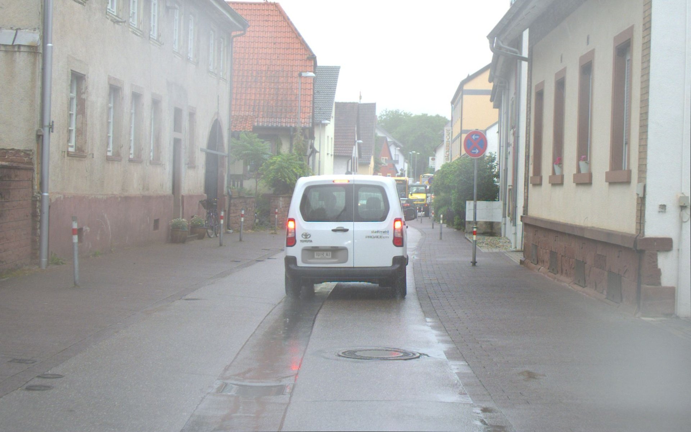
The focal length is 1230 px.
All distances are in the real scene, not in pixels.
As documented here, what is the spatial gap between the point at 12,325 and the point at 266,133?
33.1 metres

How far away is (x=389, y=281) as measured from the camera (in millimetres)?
17315

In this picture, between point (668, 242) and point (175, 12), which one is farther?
point (175, 12)

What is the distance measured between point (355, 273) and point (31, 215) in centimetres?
597

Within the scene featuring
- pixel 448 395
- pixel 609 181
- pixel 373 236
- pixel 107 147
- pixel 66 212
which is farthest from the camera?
pixel 107 147

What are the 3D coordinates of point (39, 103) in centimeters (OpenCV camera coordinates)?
(-517, -182, 2095)

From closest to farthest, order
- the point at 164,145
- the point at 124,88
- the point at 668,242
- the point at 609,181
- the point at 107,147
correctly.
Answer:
the point at 668,242
the point at 609,181
the point at 107,147
the point at 124,88
the point at 164,145

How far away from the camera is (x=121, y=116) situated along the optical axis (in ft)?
87.5

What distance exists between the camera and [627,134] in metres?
17.3

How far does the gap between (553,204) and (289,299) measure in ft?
28.3

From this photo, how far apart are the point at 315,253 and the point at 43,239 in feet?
19.8

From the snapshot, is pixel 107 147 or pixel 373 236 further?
pixel 107 147

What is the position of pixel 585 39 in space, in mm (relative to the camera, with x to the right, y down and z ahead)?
(4121, -2917, 21000)

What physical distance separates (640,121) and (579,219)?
5.10 m

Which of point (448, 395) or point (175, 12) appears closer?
point (448, 395)

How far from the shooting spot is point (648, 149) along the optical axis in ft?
52.0

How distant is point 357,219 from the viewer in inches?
682

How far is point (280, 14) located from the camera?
56250 millimetres

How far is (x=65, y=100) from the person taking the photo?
861 inches

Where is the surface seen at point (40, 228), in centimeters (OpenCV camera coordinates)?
(-510, 29, 2075)

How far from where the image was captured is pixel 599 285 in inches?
744

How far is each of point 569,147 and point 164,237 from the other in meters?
11.4

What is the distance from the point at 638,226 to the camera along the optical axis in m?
16.1
